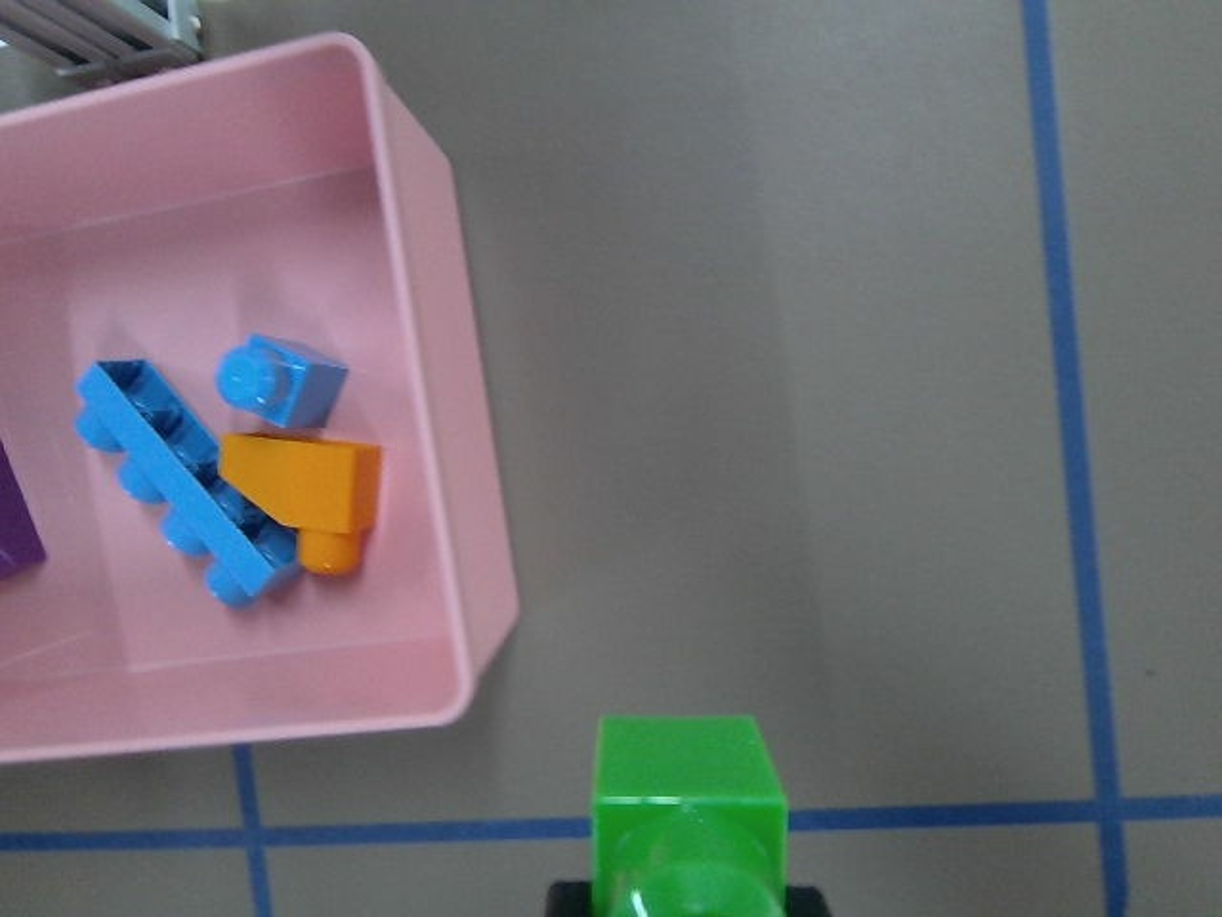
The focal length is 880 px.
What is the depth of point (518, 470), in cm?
40.4
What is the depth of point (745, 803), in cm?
14.4
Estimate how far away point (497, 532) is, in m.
0.389
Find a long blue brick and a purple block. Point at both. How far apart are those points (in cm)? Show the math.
Long blue brick: at (134, 415), depth: about 39.6 cm
Purple block: at (20, 539), depth: about 43.6 cm
Gap in the image plane: about 9.9 cm
Depth gap = 43.6 - 39.6 = 4.0 cm
Straight-line distance = sqrt(gap in the image plane^2 + depth gap^2) = sqrt(9.9^2 + 4.0^2) = 10.7 cm
